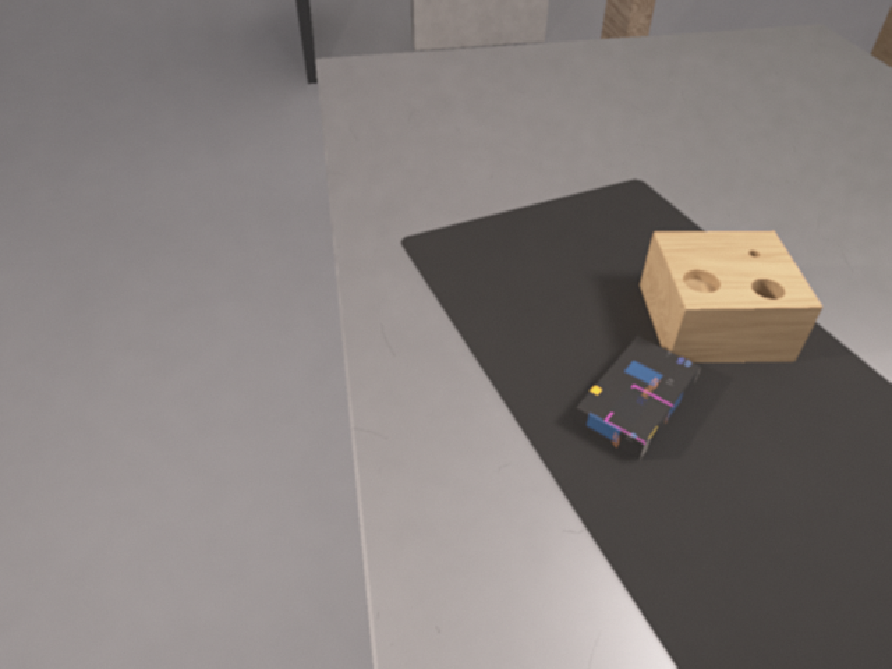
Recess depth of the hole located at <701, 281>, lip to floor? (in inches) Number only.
0.3
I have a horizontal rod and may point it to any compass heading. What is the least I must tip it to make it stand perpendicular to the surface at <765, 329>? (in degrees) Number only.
0
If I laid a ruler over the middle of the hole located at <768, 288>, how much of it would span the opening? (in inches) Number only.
0.8
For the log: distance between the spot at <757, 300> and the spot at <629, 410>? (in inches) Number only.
4.3
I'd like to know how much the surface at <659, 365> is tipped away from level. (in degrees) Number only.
0
